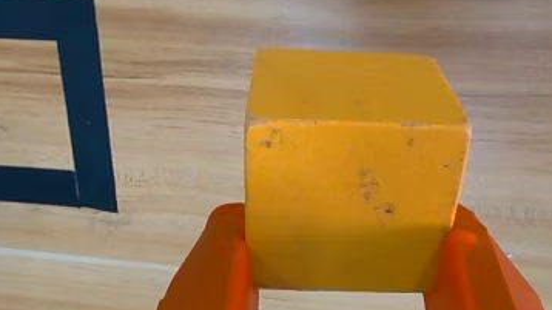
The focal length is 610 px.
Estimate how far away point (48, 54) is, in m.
0.267
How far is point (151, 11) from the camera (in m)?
0.252
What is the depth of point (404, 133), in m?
0.115
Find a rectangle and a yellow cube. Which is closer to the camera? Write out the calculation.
Rectangle: pixel (3, 97), depth ≈ 28.0 cm
Yellow cube: pixel (353, 171), depth ≈ 12.0 cm
Compare the depths: 12.0 < 28.0
Closer to the camera: yellow cube
